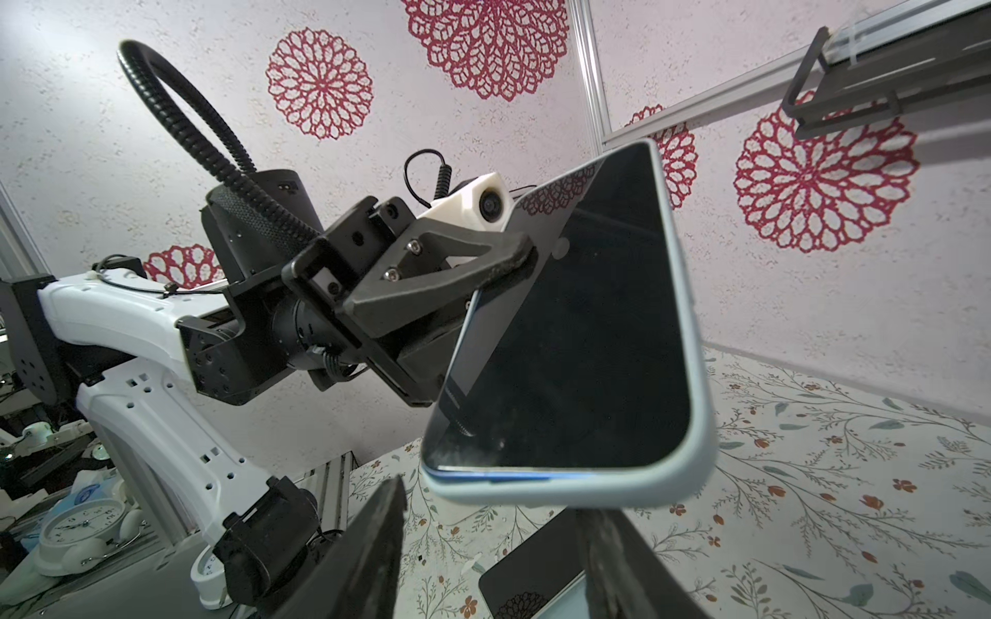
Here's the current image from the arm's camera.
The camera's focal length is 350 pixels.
Query: What left-right and up-down translation of the end effector aligns it with the phone near column 573, row 416, leaving depth alone in centimetres? Number only. Use signs: + is right and up.
Result: (1.7, 3.5)
Query: Can you tell how far the phone near column 573, row 416 is from the camera in centimetres? Number only.
Result: 7.3
